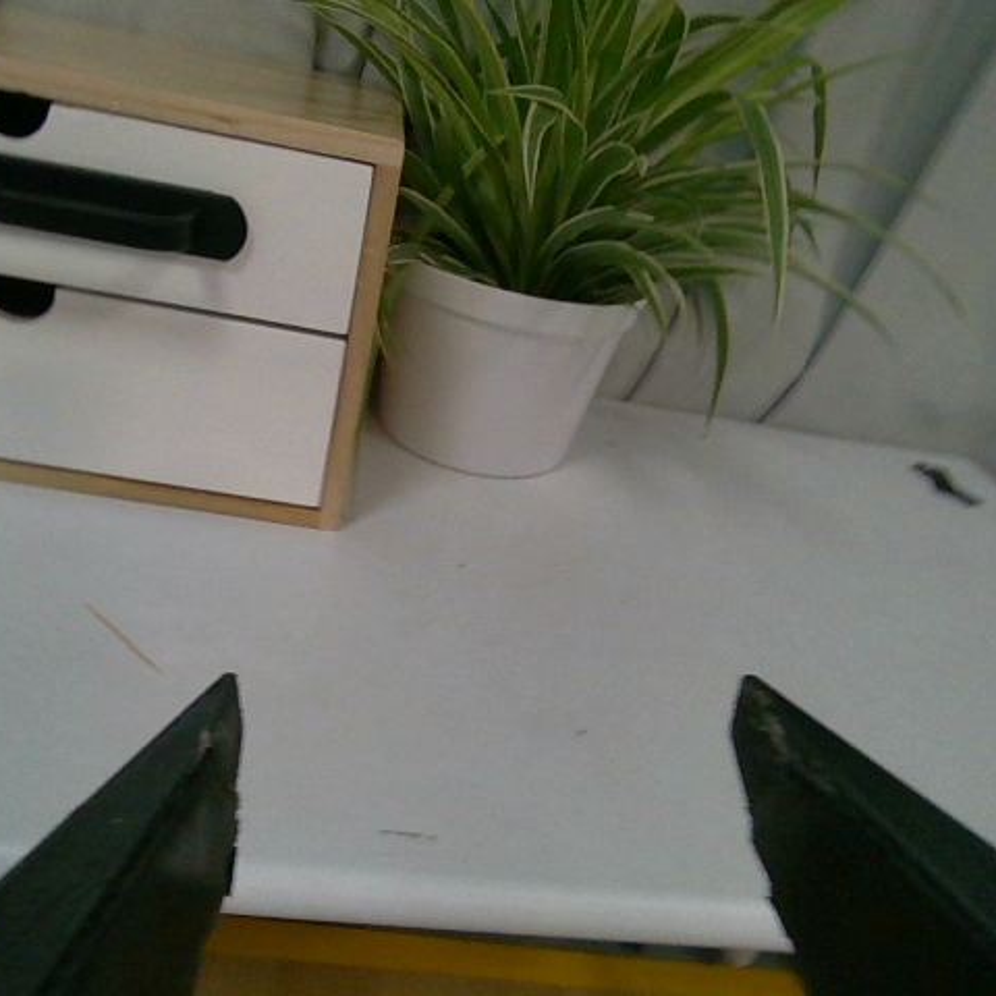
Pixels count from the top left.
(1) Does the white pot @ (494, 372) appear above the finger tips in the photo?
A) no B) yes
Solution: B
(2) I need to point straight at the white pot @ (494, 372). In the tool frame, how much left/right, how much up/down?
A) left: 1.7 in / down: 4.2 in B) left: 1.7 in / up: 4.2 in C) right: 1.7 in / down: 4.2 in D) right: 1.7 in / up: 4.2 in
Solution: C
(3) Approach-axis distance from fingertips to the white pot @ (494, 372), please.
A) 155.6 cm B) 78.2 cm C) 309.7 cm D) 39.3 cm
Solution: D
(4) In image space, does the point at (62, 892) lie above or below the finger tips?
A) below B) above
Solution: A
